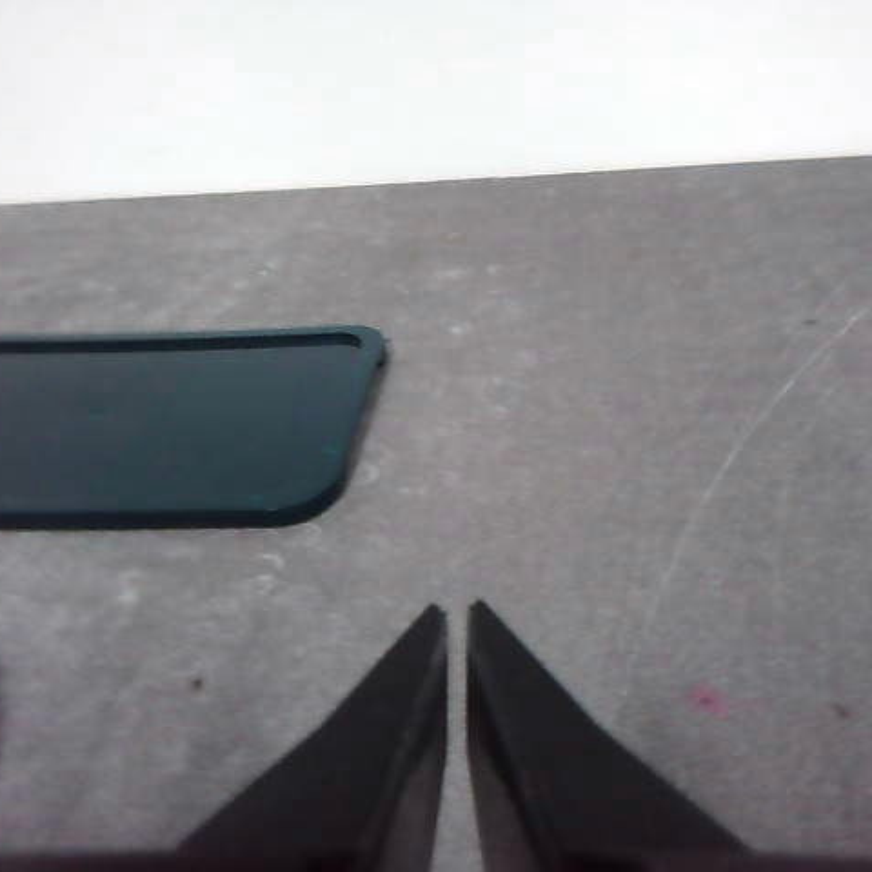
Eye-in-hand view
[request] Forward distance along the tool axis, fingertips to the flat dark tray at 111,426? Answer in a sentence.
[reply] Depth-wise, along the approach, the flat dark tray at 111,426 lies in front of the fingers by 271mm.
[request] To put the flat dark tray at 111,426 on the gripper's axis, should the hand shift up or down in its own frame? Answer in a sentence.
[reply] To aim directly at the flat dark tray at 111,426, the end effector must shift, in its own frame, down.
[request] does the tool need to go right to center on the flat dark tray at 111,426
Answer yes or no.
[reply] No
